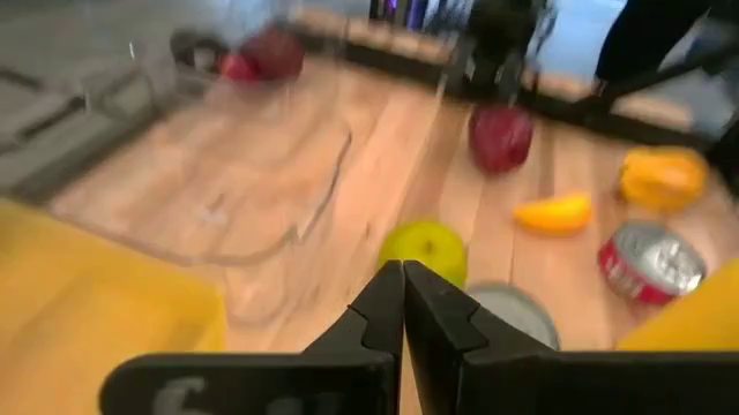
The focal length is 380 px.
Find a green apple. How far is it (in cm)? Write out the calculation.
Pixel: (422, 241)
Opposite edges: (385, 240), (466, 260)
Span in pixels = sqrt((466 - 385)^2 + (260 - 240)^2) = 83 px
True span: about 6.6 cm
Distance from the camera = focal length * true span / span in pixels = 380 * 6.6 / 83 = 30.2 cm
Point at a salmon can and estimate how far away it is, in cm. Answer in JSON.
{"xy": [652, 265], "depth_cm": 35.5}
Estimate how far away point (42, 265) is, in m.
0.311
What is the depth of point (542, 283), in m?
0.365
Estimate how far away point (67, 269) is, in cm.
31.1
